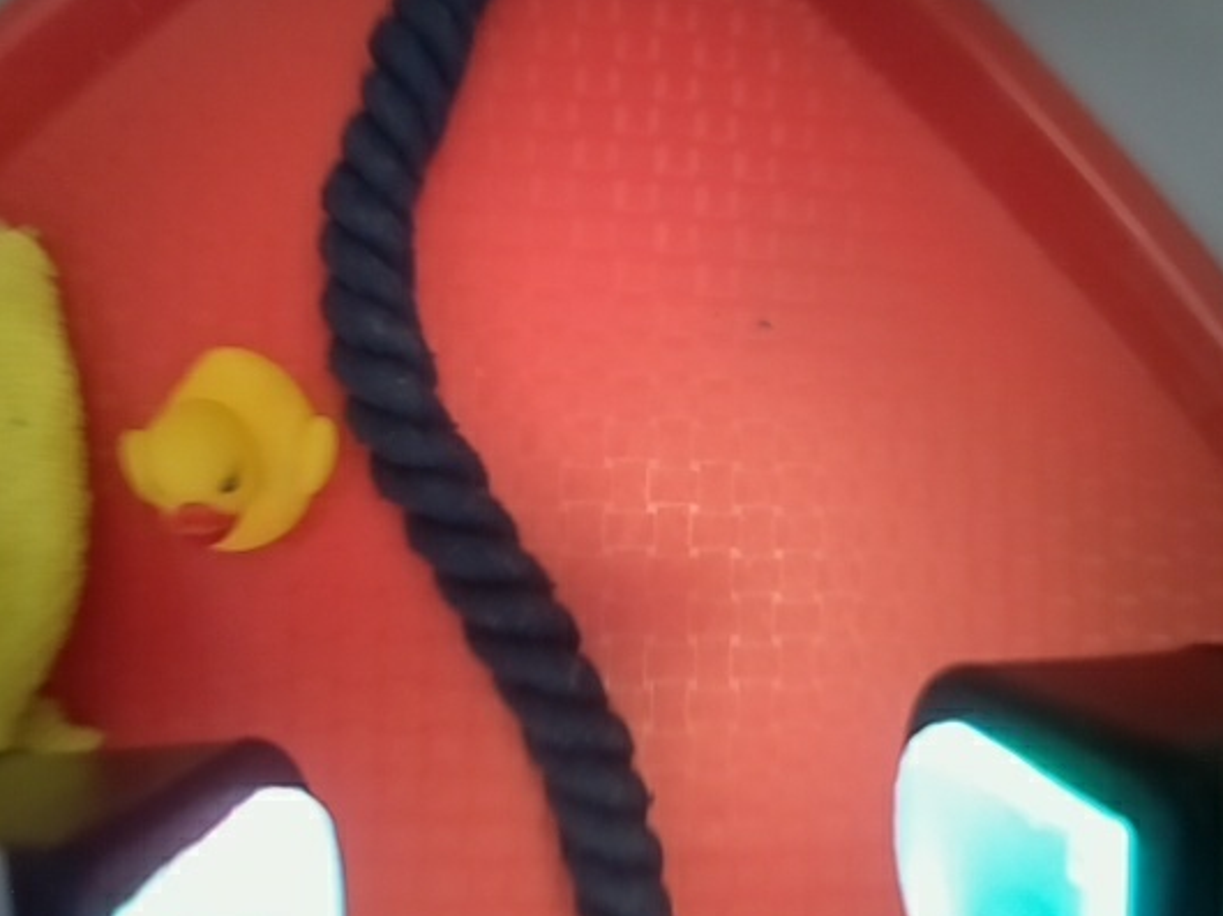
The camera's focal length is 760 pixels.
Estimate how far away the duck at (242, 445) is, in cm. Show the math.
Real size ≈ 3.0 cm
Edge pixels: (167, 522), (299, 389)
Size in pixels = √((299 − 167)² + (522 − 389)²) = 187 px
Depth = focal length × real size / size in pixels = 760 × 3.0 / 187 = 12.2 cm
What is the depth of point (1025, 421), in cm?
15.2
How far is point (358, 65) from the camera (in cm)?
14.2
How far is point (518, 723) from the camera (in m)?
0.128
